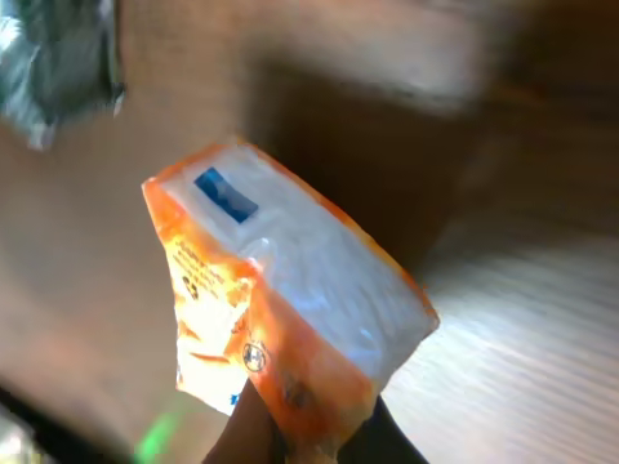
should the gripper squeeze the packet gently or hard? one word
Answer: gently
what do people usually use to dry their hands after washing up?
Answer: a towel
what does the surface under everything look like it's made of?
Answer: brown wood, it seems
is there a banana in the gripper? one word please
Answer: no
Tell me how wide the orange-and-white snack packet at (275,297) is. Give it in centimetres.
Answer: About 5.0 centimeters.
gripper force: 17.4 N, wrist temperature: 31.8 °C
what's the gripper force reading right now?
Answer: 17.4 N
